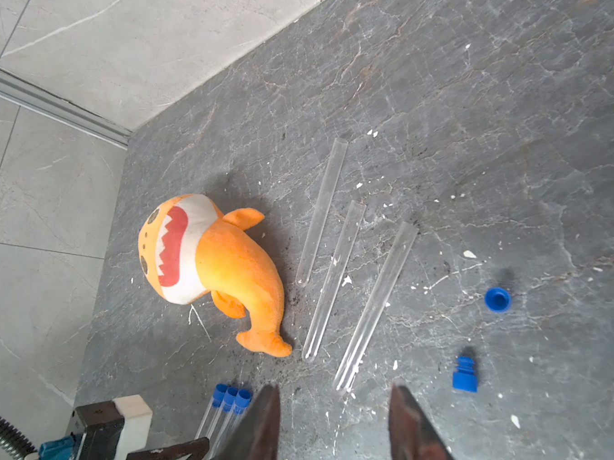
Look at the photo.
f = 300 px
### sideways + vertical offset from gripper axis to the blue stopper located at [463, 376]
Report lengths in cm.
To line the gripper up with the blue stopper located at [463, 376] in its own frame, it should move 8.5 centimetres right and 9.2 centimetres down.

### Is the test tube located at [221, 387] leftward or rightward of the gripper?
For the test tube located at [221, 387], it's left.

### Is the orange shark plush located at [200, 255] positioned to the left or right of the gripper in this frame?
Left, no doubt.

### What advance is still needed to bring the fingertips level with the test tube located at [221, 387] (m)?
Roughly 0.168 metres ahead of the tips.

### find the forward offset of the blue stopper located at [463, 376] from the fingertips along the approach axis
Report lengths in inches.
Around 3.2 inches to go.

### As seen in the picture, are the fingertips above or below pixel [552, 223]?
The fingertips appear below pixel [552, 223] in the picture.

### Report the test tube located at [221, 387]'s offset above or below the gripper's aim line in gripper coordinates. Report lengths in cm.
The up/down offset of the test tube located at [221, 387] from the tool axis, in the end effector's frame, is 21.9 centimetres down.

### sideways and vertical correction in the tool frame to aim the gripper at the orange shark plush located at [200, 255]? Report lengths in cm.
It's 14.3 centimetres left and 7.8 centimetres down in the gripper's frame.

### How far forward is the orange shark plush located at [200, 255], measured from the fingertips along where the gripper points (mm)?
Approx. 203 millimetres.

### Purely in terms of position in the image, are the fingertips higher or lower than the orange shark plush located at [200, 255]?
In the image, the fingertips appear lower than the orange shark plush located at [200, 255].

